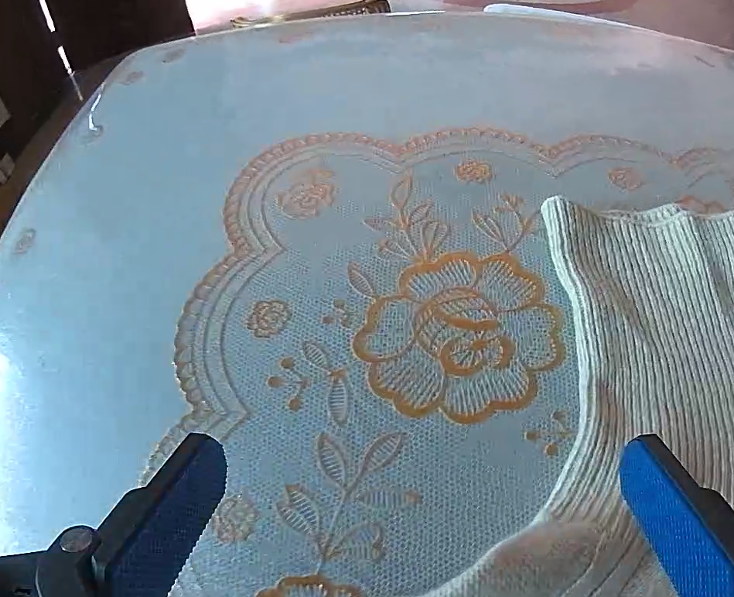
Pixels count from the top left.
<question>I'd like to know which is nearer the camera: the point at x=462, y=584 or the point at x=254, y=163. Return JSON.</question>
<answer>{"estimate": "point at x=462, y=584"}</answer>
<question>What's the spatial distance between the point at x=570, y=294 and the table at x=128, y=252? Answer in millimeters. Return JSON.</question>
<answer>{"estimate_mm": 245}</answer>
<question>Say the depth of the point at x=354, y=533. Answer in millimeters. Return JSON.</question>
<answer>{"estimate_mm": 162}</answer>
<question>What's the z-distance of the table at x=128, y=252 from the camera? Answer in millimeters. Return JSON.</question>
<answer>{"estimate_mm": 259}</answer>
